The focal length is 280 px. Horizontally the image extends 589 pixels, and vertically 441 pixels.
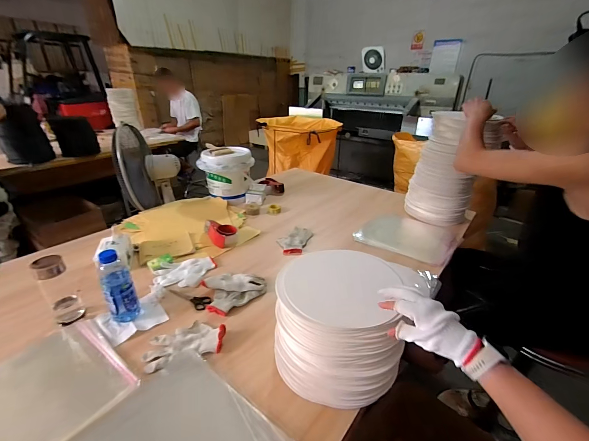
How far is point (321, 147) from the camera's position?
256.3 cm

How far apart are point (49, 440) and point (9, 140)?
2.062 meters

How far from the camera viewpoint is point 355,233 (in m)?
1.198

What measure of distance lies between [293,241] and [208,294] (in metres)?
0.391

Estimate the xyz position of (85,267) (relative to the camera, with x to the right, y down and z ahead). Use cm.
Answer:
(-70.2, 15.7, 94.6)

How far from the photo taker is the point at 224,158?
1.327 meters

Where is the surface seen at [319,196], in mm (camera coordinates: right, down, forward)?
(138, -133, 1541)

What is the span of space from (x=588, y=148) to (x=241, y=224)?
3.920 ft

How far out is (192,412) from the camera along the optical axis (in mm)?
548

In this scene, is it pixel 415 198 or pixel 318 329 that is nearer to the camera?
pixel 318 329

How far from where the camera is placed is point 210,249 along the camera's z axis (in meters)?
1.059

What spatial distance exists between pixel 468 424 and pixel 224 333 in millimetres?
744

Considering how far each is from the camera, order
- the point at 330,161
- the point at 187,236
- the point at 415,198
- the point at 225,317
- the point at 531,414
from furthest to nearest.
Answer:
the point at 330,161 → the point at 415,198 → the point at 187,236 → the point at 225,317 → the point at 531,414

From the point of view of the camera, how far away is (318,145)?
2.534 meters

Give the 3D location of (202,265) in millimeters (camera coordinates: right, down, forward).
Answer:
(-311, 153, 955)

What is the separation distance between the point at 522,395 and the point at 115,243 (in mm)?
1094

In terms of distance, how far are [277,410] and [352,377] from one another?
0.167 m

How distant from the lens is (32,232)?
77.16 inches

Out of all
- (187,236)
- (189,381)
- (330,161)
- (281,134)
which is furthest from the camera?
(330,161)

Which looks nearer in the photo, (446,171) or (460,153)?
(460,153)

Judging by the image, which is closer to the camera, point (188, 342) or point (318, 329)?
point (318, 329)

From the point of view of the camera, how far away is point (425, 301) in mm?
446

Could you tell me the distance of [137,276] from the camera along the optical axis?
0.899 meters
